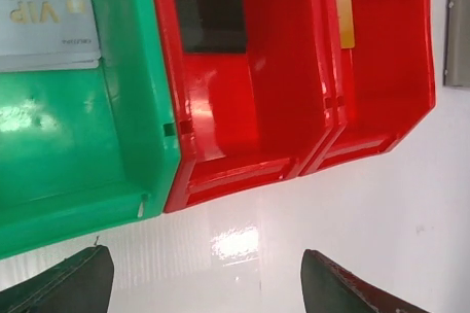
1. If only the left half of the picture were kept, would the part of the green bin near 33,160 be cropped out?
no
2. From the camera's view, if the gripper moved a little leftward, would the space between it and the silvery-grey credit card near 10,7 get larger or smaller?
smaller
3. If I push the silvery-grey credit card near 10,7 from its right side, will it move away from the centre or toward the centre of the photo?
away from the centre
